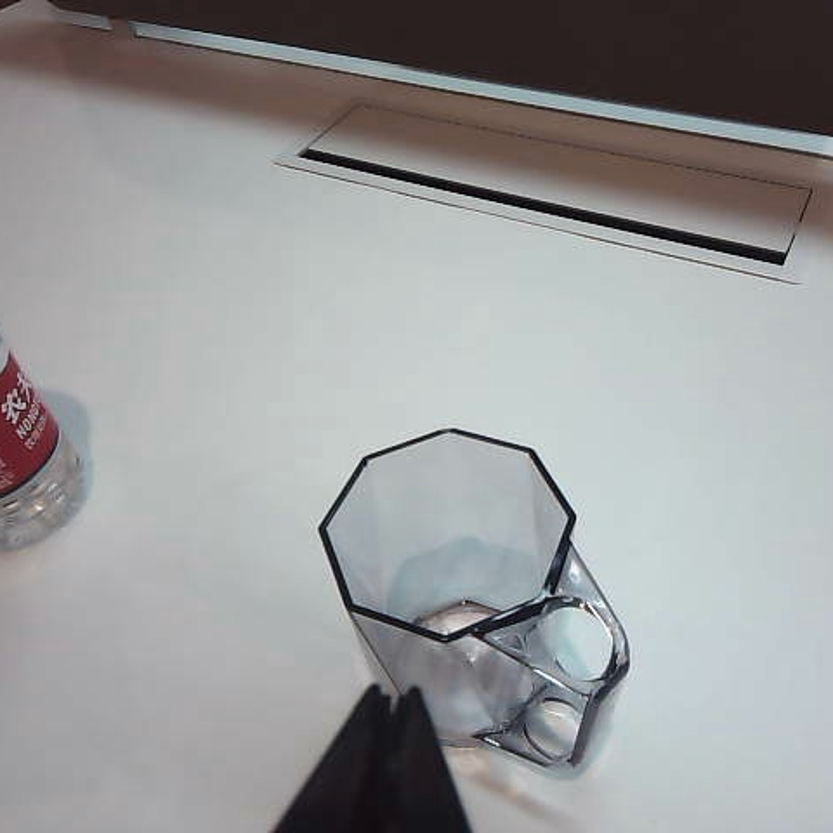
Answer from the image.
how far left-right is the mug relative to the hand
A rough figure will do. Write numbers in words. two millimetres to the right
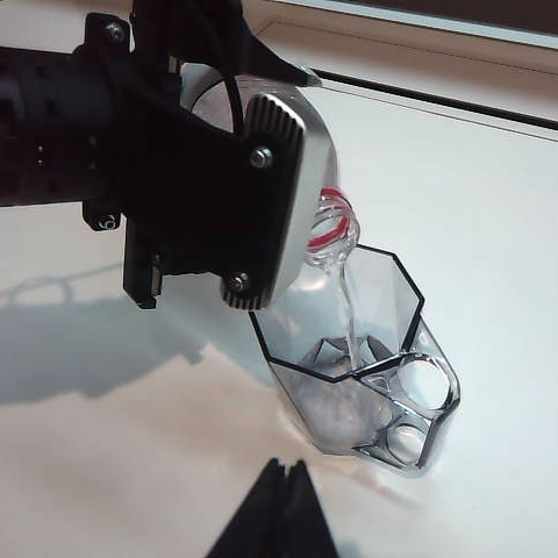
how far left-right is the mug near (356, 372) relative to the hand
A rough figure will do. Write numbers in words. fourteen millimetres to the right
